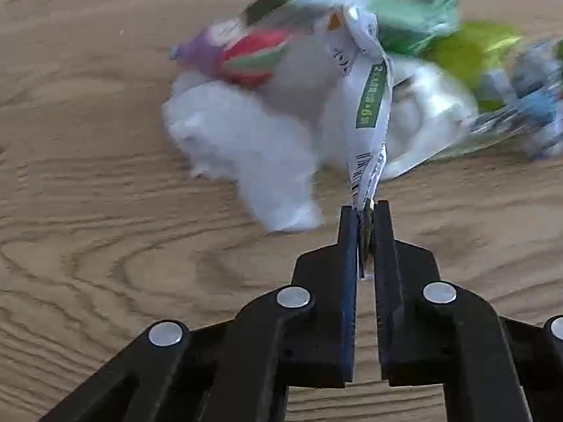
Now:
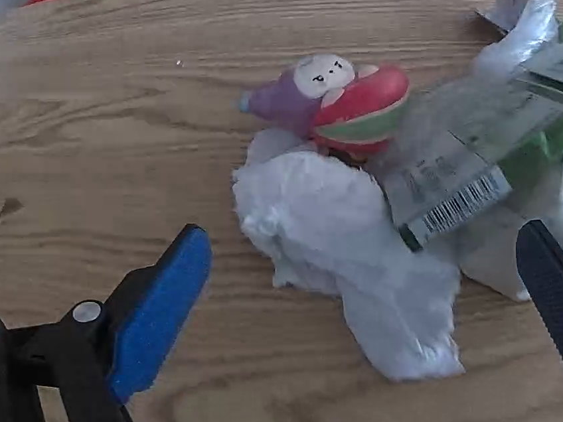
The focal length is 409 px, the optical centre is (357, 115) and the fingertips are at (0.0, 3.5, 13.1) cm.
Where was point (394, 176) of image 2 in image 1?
[275, 95]
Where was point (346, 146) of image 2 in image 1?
[244, 77]
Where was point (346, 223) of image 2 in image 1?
[239, 126]
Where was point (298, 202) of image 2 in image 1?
[205, 115]
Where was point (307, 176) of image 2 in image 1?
[213, 99]
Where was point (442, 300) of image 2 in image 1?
[304, 174]
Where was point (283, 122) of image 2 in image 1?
[199, 65]
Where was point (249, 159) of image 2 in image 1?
[173, 92]
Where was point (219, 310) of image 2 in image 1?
[156, 197]
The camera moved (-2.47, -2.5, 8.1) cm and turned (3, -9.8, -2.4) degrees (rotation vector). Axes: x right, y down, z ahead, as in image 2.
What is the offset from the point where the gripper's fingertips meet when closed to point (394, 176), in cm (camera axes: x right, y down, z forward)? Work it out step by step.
Match in image 1: (275, 95)
Lens distortion: small
Corrected for the turn = (275, 95) rotated by (-3, 9.8, 2.4) degrees = (347, 115)
Parallax in y = 115 − 176 = -61 px
Pixels from centre = 115 − 115 = 0 px
Depth = (focal length × move down − pixels from centre × move ahead) / parallax = (409 × (-2.5) − 0 × 8.1) / (-61) = (-1022.5 − 0) / (-61) = -1022.5 / (-61) = 16.8 cm
Right of the camera = (x − centre x) × depth / focal length = (394 − 357) × 16.8 / 409 = 1.5 cm
Down from the camera = (y − centre y) × depth / focal length = (176 − 115) × 16.8 / 409 = 2.5 cm
Offset = (right, down, depth) − fingertips = (1.5, 2.5, 16.8) − (0.0, 3.5, 13.1) = (1.5, -1.0, 3.7) cm
Between the fingers? no
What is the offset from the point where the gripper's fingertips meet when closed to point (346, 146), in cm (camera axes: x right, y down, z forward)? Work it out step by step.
Match in image 1: (244, 77)
Lens distortion: small
Corrected for the turn = (244, 77) rotated by (-3, 9.8, 2.4) degrees = (318, 96)
Parallax in y = 96 − 146 = -50 px
Pixels from centre = 96 − 115 = -19 px
Depth = (focal length × move down − pixels from centre × move ahead) / parallax = (409 × (-2.5) − (-19) × 8.1) / (-50) = (-1022.5 − (-153.9)) / (-50) = -868.6 / (-50) = 17.4 cm
Right of the camera = (x − centre x) × depth / focal length = (346 − 357) × 17.4 / 409 = -0.5 cm
Down from the camera = (y − centre y) × depth / focal length = (146 − 115) × 17.4 / 409 = 1.3 cm
Offset = (right, down, depth) − fingertips = (-0.5, 1.3, 17.4) − (0.0, 3.5, 13.1) = (-0.5, -2.2, 4.3) cm
Between the fingers? no
